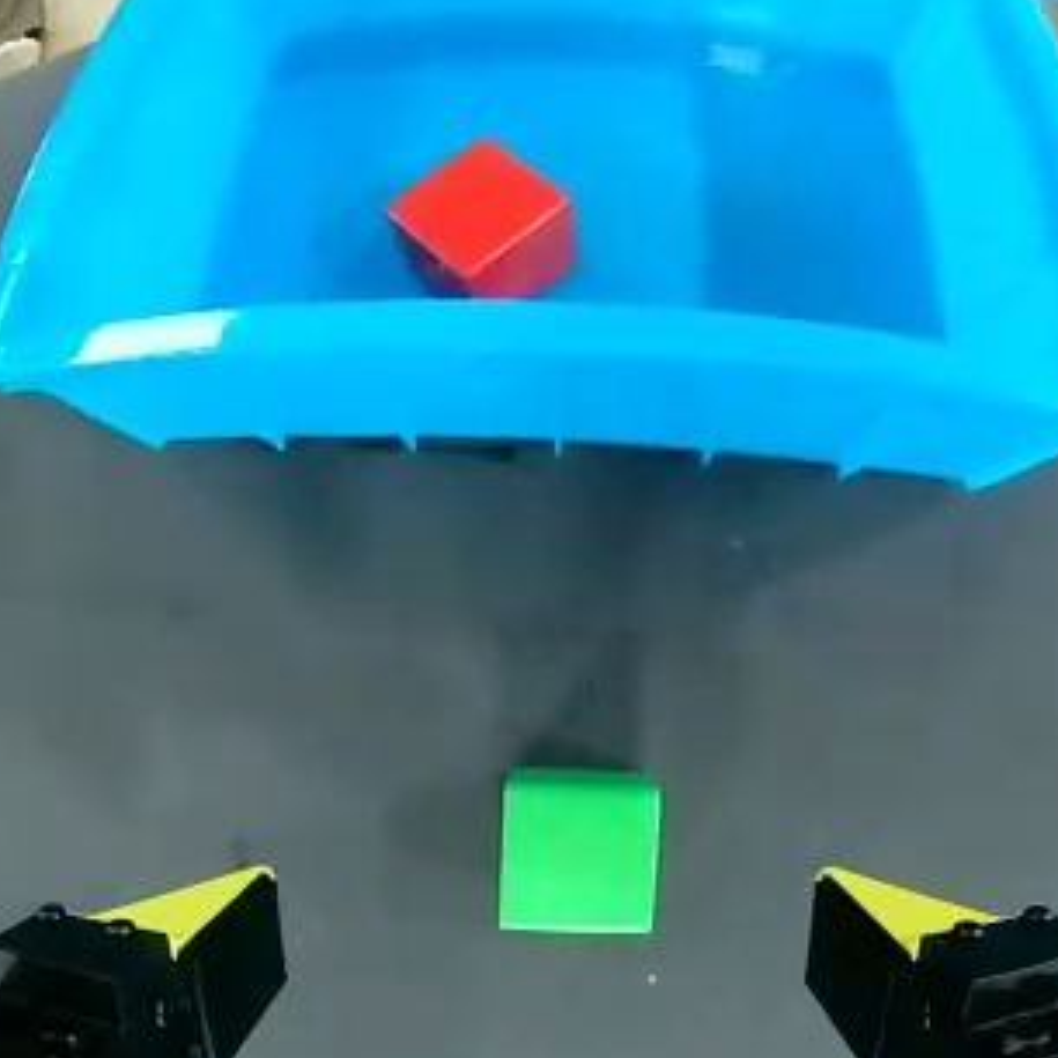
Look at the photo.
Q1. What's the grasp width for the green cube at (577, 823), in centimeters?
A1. 2.9 centimetres

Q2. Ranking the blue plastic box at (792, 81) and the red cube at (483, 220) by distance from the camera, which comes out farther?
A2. The blue plastic box

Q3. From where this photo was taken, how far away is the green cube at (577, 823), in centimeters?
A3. 13.5 centimetres

